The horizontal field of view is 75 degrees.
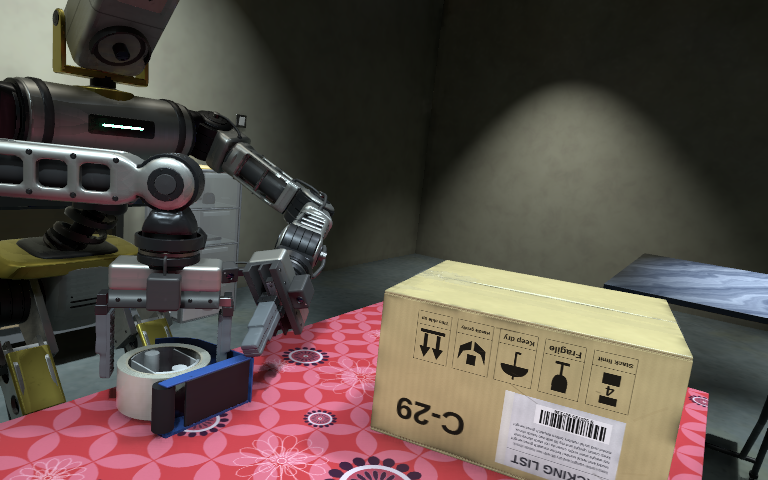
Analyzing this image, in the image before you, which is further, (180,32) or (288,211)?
(180,32)

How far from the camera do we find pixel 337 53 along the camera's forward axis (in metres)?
4.110

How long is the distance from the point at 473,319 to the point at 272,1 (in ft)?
11.645

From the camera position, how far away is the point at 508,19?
16.244 feet

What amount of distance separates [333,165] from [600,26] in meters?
2.699

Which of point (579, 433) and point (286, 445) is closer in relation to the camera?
point (579, 433)

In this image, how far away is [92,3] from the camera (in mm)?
791

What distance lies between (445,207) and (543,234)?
3.625 feet

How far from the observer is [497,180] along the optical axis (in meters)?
5.145

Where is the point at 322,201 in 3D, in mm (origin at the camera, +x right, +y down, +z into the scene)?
(-125, -78, 1015)

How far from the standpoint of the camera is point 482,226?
5277 mm

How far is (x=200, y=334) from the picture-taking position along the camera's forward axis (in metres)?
2.736

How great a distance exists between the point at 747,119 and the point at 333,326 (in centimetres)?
440.0

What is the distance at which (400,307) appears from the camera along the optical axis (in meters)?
0.533

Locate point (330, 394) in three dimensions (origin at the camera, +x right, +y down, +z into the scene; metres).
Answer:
(-0.068, 0.196, 0.637)

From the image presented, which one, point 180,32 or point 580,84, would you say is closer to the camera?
point 180,32

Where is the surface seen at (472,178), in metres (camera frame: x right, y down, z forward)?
(0.935, -0.650, 5.298)

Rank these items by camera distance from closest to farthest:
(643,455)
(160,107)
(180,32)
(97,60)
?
(643,455) → (97,60) → (160,107) → (180,32)

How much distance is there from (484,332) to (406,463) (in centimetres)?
15.6

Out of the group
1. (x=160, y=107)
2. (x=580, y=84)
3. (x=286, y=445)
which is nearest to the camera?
(x=286, y=445)

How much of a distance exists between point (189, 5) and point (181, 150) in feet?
8.009

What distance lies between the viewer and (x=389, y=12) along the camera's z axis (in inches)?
180.49

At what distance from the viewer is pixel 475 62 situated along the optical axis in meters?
5.178
